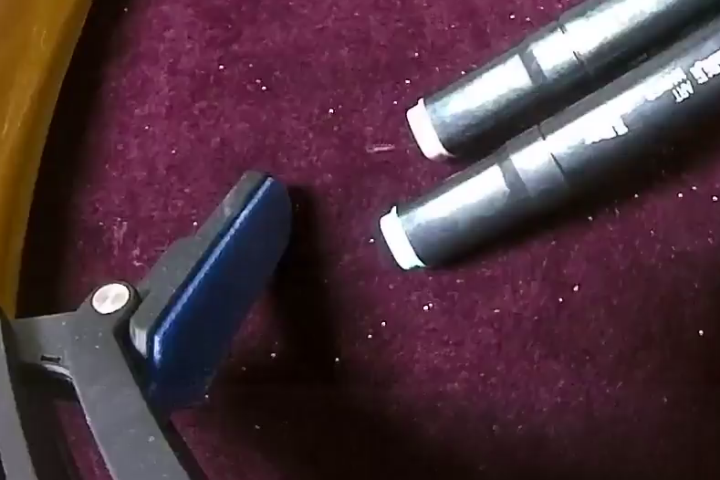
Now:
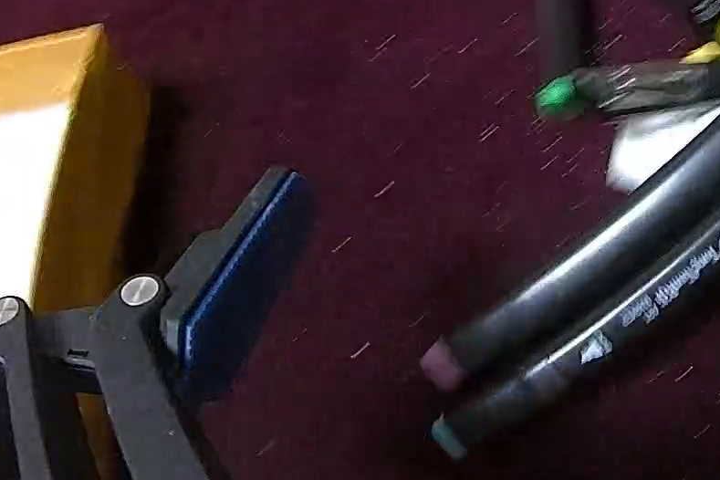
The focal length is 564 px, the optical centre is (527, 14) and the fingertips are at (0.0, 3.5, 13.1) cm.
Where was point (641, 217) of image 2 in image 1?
out of view
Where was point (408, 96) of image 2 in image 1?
out of view
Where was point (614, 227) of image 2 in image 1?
out of view
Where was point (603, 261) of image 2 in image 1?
[634, 20]
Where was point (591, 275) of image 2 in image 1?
[617, 34]
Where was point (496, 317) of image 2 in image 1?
[492, 76]
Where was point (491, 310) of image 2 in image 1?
[487, 68]
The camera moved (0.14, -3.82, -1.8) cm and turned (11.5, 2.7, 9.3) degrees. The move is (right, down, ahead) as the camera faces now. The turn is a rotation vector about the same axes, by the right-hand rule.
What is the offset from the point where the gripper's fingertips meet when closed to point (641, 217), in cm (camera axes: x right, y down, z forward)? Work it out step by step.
In image 1: out of view, so can't triangulate
Depth by eye ~ 11.8 cm
Right of the camera ~ 2.5 cm
Down from the camera ~ 4.5 cm
Offset = (right, down, depth) - fingertips = (2.5, 4.5, 11.8) - (0.0, 3.5, 13.1) = (2.5, 1.0, -1.3) cm
Would closing now pinch that exact spot? maybe
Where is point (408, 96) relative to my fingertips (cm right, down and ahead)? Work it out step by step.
In image 1: out of view, so can't triangulate
Depth by eye ~ 18.9 cm
Right of the camera = (x - centre x) * depth / focal length = (408 - 527) * 18.9 / 564 = -4.0 cm
Down from the camera = (y - centre y) * depth / focal length = (96 - 14) * 18.9 / 564 = 2.7 cm
Offset = (right, down, depth) - fingertips = (-4.0, 2.7, 18.9) - (0.0, 3.5, 13.1) = (-4.0, -0.8, 5.8) cm
Would closing now pinch that exact spot? no
